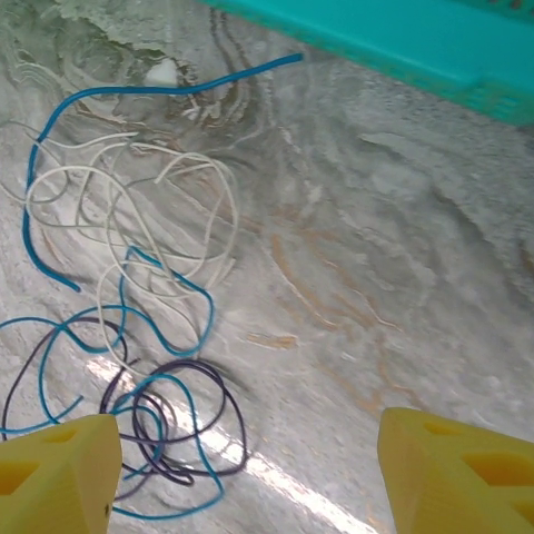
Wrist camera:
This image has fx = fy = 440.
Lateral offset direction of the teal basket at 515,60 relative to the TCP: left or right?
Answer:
right
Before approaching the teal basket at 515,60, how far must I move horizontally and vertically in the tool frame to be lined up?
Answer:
right 54 mm, then up 73 mm
